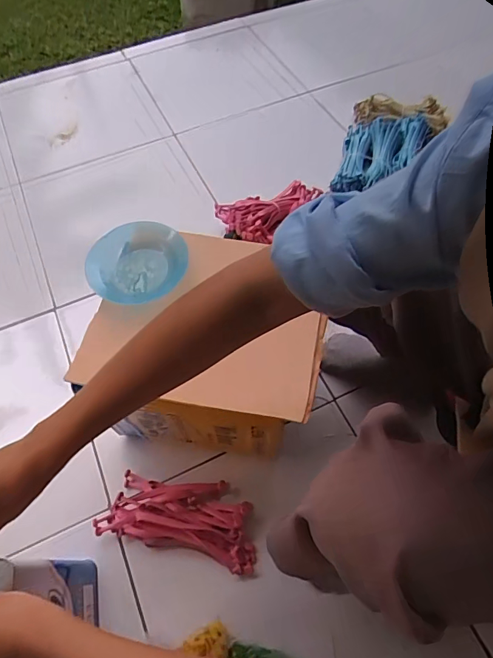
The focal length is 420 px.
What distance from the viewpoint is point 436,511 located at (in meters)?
0.279

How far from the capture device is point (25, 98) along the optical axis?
111.0 centimetres

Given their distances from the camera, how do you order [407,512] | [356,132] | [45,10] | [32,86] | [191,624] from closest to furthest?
1. [407,512]
2. [191,624]
3. [356,132]
4. [32,86]
5. [45,10]

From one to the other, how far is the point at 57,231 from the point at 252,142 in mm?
597

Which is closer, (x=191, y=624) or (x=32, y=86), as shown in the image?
(x=191, y=624)

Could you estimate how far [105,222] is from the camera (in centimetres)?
119.5

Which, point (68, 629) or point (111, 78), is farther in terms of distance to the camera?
point (111, 78)

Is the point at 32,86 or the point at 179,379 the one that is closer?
the point at 179,379

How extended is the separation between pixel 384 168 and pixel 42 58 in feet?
4.980

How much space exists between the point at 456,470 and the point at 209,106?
139.6 cm

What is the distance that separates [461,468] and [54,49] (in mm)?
2036

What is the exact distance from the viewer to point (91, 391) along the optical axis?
1.072ft

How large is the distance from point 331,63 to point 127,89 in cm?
72.7

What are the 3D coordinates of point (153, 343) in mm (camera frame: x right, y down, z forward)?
(-70, 11, 318)

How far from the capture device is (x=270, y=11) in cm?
128.8

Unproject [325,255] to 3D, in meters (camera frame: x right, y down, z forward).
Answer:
(0.051, -0.047, 0.269)

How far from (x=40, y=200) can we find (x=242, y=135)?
55.3 centimetres

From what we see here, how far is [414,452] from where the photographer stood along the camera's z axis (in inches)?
12.61

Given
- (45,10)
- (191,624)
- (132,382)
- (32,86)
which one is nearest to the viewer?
(132,382)

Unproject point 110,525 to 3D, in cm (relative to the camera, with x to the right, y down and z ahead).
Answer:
(-19.6, 28.4, 60.8)

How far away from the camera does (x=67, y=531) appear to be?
633 millimetres

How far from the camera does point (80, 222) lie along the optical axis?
116.9 cm

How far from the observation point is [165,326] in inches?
12.59
